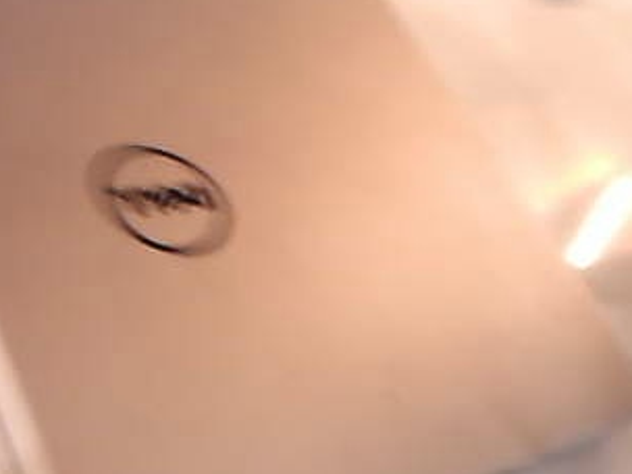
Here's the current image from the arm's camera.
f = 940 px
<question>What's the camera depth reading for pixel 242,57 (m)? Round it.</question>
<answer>0.35m.</answer>
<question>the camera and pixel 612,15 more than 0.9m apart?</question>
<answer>No.</answer>
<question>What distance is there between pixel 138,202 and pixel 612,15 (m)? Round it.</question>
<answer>0.42m.</answer>
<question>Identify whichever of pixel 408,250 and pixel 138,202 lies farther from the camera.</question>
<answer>Pixel 408,250.</answer>
